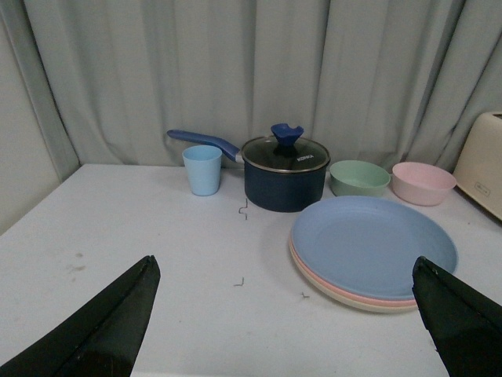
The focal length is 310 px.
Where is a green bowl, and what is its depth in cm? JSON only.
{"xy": [354, 177], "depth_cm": 68.0}
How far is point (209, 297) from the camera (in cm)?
41.1
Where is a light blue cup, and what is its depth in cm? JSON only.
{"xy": [201, 159], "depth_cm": 63.6}
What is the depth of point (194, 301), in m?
0.405
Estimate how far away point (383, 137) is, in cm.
67.3
